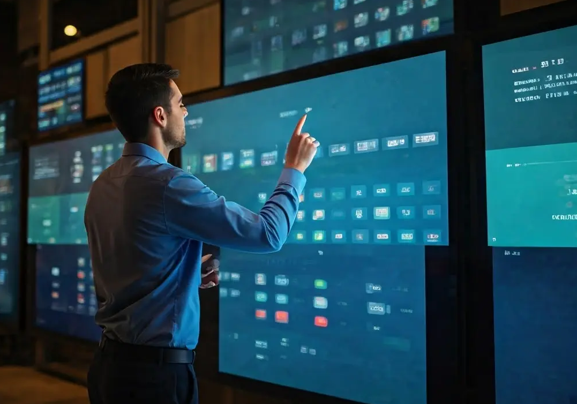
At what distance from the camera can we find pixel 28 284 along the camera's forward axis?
3.92 metres

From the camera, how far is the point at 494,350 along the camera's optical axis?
180 centimetres

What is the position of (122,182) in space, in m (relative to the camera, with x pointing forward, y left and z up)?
(1.53, 0.39, 0.05)

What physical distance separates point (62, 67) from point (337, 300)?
8.57 ft

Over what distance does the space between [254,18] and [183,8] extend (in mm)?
801

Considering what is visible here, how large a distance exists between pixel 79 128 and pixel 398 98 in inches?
87.6

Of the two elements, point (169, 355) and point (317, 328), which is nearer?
point (169, 355)

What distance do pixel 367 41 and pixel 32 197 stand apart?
8.30 feet

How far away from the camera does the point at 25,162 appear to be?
402cm

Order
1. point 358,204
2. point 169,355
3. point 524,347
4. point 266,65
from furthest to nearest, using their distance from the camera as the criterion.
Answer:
point 266,65 > point 358,204 > point 524,347 > point 169,355

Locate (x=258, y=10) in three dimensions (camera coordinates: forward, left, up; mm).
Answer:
(2591, 117, 755)

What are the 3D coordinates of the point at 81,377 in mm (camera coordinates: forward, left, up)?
(3774, 1184, -1002)

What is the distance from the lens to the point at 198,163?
8.77 ft

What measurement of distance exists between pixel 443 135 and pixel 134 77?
885mm

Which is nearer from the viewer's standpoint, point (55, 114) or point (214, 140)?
point (214, 140)

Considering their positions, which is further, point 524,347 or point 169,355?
point 524,347

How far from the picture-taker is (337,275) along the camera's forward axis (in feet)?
7.09

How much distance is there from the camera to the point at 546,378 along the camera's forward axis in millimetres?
1720

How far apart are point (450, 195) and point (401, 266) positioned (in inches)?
10.7

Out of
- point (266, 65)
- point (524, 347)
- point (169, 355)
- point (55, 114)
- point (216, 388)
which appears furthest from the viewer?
point (55, 114)

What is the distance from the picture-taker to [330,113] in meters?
2.20

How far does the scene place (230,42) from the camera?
2.70 m

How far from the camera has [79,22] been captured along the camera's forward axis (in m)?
4.29
